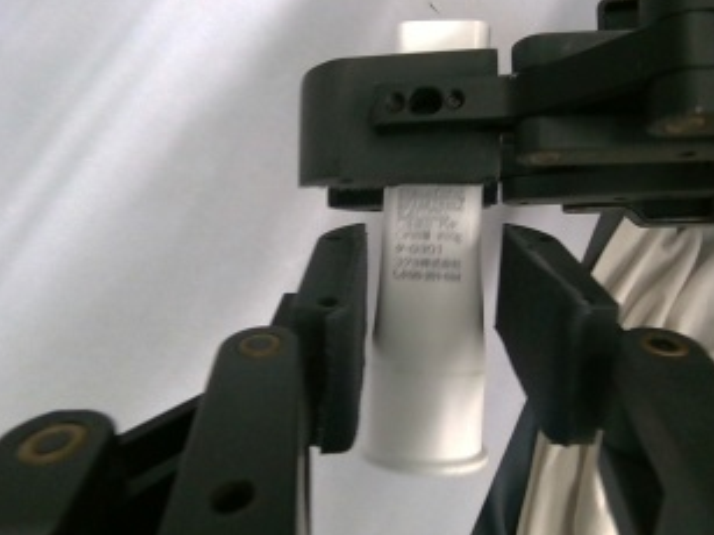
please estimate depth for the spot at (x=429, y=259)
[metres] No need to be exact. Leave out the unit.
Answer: 0.08
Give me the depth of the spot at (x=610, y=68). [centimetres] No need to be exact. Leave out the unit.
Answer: 6
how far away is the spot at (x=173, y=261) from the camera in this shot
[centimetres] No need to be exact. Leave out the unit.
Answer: 16
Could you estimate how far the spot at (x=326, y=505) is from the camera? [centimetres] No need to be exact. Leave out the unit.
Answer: 18
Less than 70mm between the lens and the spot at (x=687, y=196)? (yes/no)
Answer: No.
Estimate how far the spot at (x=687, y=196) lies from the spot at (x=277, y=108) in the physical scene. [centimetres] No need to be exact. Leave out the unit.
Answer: 13
